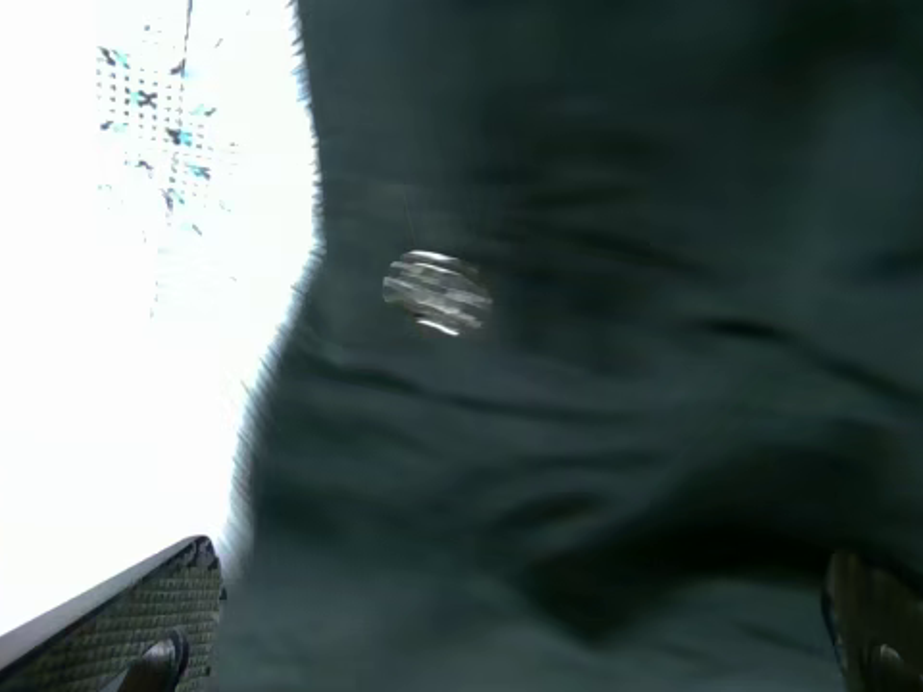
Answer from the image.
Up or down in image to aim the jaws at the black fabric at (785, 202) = up
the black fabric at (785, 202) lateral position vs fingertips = 6.0 cm to the right
